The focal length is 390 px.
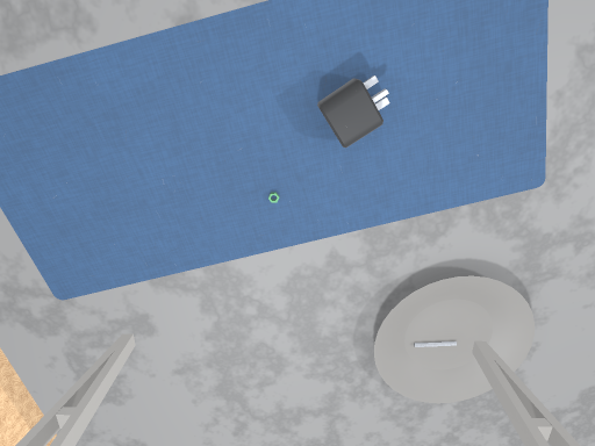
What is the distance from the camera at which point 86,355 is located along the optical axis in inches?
18.61

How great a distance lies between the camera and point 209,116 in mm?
364

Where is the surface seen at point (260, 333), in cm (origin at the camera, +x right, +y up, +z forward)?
(-4.4, -13.4, 46.9)

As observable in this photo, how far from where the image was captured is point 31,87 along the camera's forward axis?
0.348 metres

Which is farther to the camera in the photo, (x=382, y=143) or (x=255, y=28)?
(x=382, y=143)

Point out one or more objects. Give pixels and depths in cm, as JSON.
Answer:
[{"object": "plate", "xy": [457, 322], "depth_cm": 46.7}, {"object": "charger", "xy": [353, 110], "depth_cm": 33.1}]

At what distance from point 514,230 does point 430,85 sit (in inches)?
7.43

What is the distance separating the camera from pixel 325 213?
0.408m

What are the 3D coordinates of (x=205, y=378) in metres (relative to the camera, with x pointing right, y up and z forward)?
(-0.118, -0.198, 0.494)

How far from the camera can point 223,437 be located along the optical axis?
0.538 meters

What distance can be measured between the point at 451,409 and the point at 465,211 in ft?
0.968

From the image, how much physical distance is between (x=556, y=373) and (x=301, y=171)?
43.8 centimetres

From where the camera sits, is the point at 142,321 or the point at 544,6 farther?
the point at 142,321

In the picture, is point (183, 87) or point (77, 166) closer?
point (183, 87)

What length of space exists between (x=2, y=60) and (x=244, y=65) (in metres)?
0.211

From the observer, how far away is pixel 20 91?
1.146 feet

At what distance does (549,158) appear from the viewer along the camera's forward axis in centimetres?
39.2

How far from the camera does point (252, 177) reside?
1.276 feet
